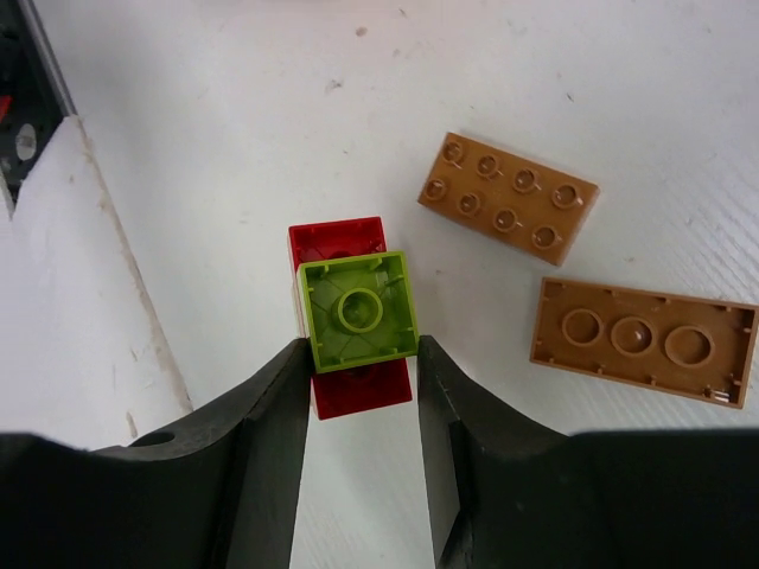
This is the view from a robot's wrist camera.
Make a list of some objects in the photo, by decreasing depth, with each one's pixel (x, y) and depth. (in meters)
- brown toy brick: [534, 208]; 0.173 m
- red toy brick: [362, 236]; 0.163 m
- red toy brick: [368, 388]; 0.151 m
- brown toy brick: [699, 349]; 0.146 m

